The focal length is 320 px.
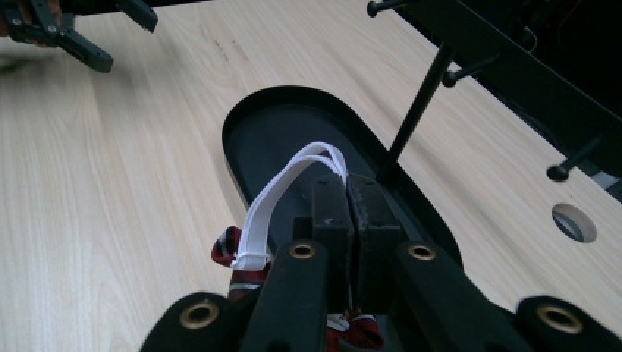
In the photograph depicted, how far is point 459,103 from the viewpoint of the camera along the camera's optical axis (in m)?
0.452

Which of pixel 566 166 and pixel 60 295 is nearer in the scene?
pixel 566 166

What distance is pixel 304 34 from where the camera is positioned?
0.500 m

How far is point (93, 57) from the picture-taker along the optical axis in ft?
0.975

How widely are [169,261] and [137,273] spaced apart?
0.084 feet

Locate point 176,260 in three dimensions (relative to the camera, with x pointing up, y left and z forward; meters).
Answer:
(-0.072, 0.114, 0.271)

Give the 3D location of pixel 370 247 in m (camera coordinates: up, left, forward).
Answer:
(-0.017, -0.014, 0.074)

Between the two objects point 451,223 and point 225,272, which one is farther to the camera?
point 451,223

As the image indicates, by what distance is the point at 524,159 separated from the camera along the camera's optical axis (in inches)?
15.86

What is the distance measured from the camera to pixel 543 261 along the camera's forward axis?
319mm

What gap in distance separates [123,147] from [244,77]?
17.3 cm

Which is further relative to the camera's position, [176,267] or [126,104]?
[126,104]

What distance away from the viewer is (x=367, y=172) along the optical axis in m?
0.350

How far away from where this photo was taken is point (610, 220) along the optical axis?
362 mm

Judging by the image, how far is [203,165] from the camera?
33.2 cm

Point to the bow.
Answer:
[231, 254]

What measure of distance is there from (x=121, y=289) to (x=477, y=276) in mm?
313
